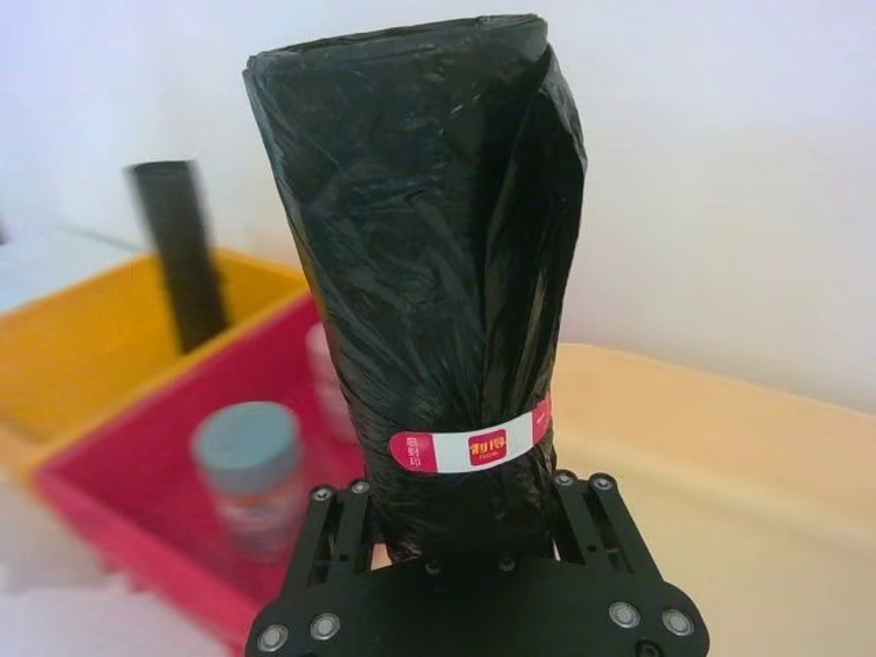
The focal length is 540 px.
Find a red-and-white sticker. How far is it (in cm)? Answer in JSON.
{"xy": [485, 448], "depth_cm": 10.6}
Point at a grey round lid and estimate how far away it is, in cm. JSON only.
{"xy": [248, 445], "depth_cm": 26.7}
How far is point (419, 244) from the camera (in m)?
0.08
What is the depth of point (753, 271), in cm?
32.4
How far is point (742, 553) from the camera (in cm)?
30.9
